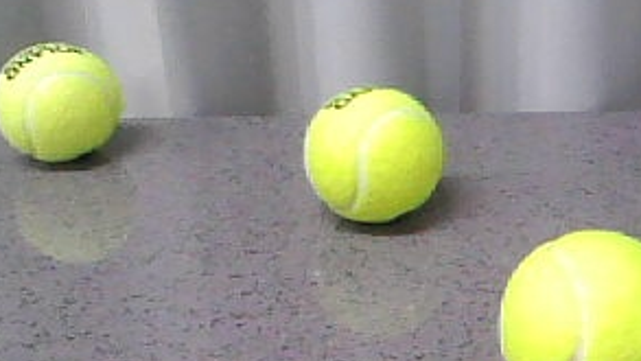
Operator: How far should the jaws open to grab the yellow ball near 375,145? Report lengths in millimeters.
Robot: 68 mm.
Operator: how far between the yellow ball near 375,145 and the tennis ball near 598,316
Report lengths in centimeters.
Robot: 18.0 cm.
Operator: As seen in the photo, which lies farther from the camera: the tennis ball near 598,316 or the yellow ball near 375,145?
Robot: The yellow ball.
